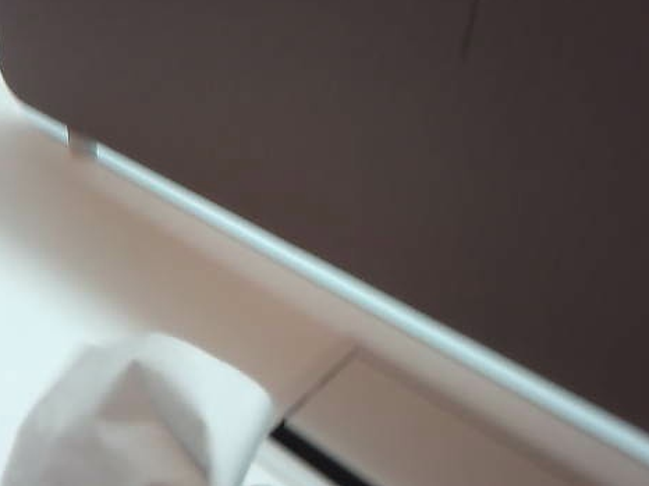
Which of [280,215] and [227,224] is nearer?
[280,215]

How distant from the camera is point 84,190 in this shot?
511mm

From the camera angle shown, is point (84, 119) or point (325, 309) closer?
point (325, 309)

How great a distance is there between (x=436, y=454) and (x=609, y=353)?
107mm

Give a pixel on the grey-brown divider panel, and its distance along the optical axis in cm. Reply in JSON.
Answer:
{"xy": [396, 119], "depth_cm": 36.2}

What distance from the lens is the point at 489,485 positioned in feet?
1.093

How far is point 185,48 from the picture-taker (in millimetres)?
430

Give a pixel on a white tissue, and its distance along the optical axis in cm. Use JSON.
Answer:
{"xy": [110, 465], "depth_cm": 11.7}

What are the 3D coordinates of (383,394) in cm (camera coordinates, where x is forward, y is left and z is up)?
(37.5, -3.5, -9.0)

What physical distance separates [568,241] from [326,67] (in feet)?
0.544

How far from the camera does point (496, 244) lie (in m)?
0.357

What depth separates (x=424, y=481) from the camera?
1.076ft

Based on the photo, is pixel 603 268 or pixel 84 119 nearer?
pixel 603 268

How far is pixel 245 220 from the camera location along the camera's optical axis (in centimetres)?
46.3

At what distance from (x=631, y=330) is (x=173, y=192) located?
0.357 m

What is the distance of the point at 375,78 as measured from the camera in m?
0.360

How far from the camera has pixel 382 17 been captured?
13.56 inches

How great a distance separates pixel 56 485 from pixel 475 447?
10.90 inches

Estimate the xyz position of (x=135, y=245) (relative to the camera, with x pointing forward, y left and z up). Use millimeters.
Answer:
(457, 138, -2)
